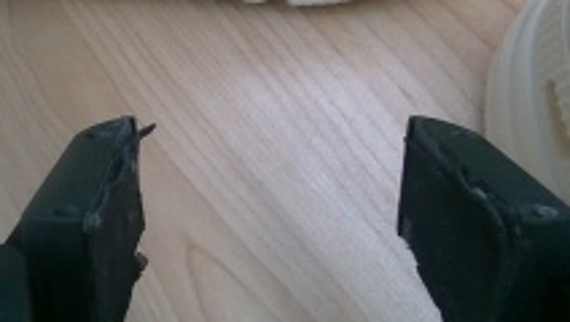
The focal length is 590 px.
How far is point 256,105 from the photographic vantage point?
0.610 feet

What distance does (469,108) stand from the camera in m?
0.182

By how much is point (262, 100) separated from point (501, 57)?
0.071m

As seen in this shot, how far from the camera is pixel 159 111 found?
0.187 meters

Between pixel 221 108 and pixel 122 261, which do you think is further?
pixel 221 108

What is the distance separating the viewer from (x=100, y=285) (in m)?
0.074

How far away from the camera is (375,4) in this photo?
0.648 feet

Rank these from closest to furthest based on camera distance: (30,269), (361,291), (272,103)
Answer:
1. (30,269)
2. (361,291)
3. (272,103)

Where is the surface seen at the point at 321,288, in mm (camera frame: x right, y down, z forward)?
(9, 35, 164)

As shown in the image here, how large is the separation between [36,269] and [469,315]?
0.058 meters

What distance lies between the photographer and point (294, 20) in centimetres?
19.7

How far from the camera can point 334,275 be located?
166 millimetres

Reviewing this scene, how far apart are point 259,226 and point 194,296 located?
0.088ft

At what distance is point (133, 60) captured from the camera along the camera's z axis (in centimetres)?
19.5

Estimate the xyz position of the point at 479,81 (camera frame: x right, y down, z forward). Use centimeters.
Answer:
(5.9, -2.5, 18.5)

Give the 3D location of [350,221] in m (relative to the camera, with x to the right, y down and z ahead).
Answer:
(0.018, 0.017, 0.171)

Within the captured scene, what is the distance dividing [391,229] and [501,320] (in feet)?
0.300

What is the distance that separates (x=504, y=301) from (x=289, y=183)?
103mm

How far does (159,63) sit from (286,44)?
0.043 metres

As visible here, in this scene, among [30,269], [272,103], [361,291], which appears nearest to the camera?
[30,269]

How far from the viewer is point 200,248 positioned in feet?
0.558

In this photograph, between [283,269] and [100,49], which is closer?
[283,269]

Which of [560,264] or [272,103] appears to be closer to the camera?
[560,264]
